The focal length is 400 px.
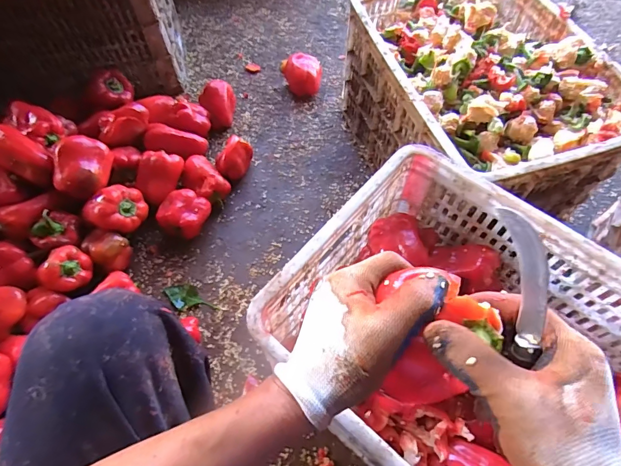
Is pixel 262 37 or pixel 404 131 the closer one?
pixel 404 131

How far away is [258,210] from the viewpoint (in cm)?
84.9

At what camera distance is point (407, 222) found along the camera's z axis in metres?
0.577

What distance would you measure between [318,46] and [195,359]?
1.025 metres

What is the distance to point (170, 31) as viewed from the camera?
0.972 meters

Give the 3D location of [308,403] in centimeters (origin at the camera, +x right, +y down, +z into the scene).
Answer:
(-0.1, 11.2, 26.3)

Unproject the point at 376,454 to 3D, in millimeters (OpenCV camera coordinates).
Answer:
(63, 212, 383)

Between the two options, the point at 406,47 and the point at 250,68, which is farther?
the point at 250,68

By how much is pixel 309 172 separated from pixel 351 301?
25.03 inches

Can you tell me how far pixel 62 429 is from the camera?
277 millimetres

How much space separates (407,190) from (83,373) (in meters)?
0.499

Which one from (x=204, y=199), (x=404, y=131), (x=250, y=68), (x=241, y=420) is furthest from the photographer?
(x=250, y=68)

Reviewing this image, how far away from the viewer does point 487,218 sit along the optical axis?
0.556 m

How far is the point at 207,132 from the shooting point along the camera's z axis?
929mm

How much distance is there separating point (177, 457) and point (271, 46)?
110.8cm

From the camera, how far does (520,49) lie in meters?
0.665

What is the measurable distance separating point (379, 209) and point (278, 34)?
78.9 centimetres

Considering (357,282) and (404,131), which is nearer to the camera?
(357,282)

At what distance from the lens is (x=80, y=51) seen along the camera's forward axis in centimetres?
90.6

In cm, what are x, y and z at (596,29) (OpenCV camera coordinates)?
(78.1, -55.7, 109.1)

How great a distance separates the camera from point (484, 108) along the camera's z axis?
0.583m

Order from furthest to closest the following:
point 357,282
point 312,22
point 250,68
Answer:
point 312,22 → point 250,68 → point 357,282

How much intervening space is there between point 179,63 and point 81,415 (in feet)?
3.141
